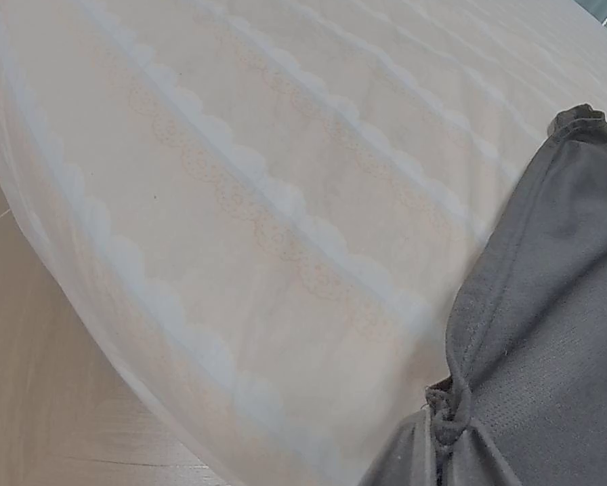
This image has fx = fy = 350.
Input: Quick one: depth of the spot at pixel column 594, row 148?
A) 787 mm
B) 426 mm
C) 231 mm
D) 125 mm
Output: C)
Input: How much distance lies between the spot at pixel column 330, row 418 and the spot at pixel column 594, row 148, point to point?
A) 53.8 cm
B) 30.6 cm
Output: B)
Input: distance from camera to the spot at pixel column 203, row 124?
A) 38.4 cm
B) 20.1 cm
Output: B)
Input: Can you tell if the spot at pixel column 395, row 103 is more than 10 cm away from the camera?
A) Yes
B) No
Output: A)
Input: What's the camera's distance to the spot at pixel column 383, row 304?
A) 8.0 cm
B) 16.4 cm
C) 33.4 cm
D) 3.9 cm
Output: B)
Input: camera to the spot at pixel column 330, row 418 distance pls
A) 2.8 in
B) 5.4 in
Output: B)
